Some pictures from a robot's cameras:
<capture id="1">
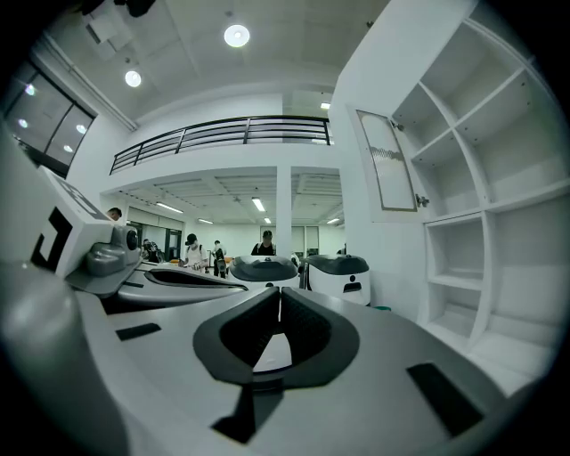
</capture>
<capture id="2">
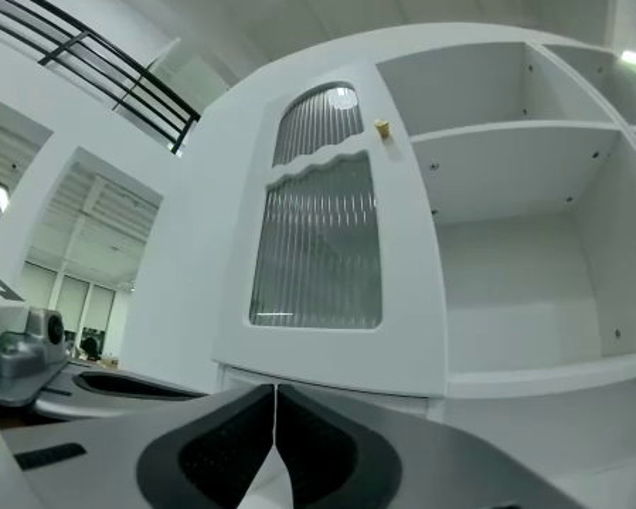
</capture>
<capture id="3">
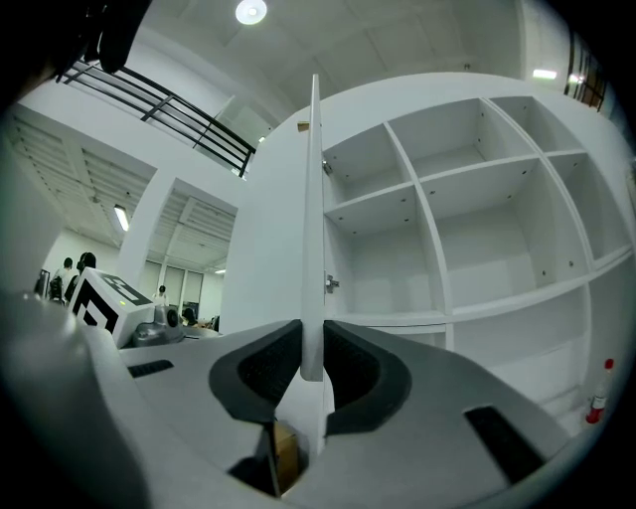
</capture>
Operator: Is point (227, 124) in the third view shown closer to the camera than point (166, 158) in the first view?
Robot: No.
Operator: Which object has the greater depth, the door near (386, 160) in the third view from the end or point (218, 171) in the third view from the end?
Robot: point (218, 171) in the third view from the end
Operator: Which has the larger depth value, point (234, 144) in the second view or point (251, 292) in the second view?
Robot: point (234, 144) in the second view
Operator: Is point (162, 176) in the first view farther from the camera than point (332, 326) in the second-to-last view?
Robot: Yes.
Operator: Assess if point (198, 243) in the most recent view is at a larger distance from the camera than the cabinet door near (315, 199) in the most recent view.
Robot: Yes.
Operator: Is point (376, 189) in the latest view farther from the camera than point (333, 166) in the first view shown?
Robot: No.
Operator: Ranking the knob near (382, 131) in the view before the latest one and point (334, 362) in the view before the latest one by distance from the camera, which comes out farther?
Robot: knob near (382, 131) in the view before the latest one
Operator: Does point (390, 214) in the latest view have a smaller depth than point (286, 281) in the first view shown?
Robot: Yes.
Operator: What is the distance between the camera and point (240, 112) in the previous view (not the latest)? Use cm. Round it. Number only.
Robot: 137
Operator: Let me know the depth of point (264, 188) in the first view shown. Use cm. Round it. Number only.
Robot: 320
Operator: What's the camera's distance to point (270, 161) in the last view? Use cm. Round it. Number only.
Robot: 153
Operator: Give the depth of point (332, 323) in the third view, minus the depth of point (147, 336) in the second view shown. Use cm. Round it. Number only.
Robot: -74
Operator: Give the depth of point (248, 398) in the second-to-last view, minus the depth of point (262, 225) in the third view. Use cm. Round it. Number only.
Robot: -109
